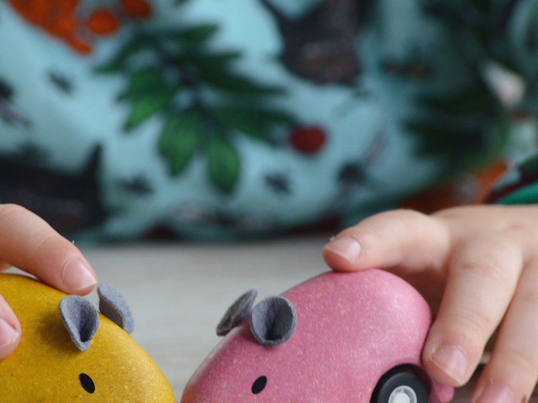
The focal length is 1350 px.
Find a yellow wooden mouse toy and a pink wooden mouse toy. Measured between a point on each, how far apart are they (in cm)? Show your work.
Yellow wooden mouse toy: pixel (55, 366), depth: about 39.0 cm
Pink wooden mouse toy: pixel (318, 360), depth: about 39.0 cm
Offset in the image plane: about 7.6 cm
Depth offset = 39.0 - 39.0 = 0.0 cm
Total distance = sqrt(offset in the image plane^2 + depth offset^2) = sqrt(7.6^2 + 0.0^2) = 7.6 cm
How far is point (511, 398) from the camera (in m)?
0.401
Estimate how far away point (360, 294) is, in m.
0.405
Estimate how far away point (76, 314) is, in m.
0.393
